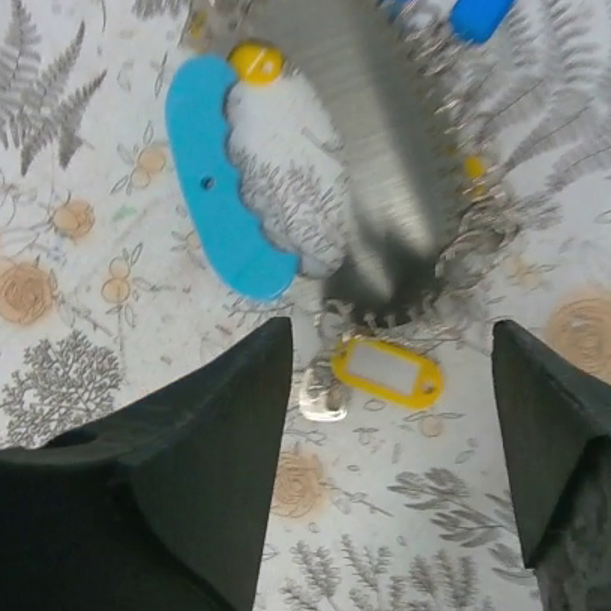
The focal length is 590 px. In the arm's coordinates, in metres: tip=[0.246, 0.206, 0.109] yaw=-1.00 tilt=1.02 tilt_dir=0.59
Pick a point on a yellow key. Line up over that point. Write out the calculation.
Yellow key: pixel (394, 374)
Going straight down, the gripper lands at: (403, 341)
Error right in the picture ≈ -0.004 m
Error up in the picture ≈ -0.014 m
Picture right, in the arm's axes = (cos(yaw), sin(yaw)) = (cos(-1.00), sin(-1.00)) = (0.540, -0.841)
Picture up, in the arm's axes = (-sin(yaw), cos(yaw)) = (0.841, 0.540)
Move = error right · picture right + error up · picture up = -0.004 · (0.540, -0.841) + (-0.014) · (0.841, 0.540) = (-0.014, -0.004) m
Goal = tip + move = (0.246, 0.206) + (-0.014, -0.004) = (0.232, 0.202) m
Distance to move = √((-0.014)² + (-0.004)²) = 0.015 m
Lined up before moving (within 0.02 m)? 0.015 < 0.02, so yes
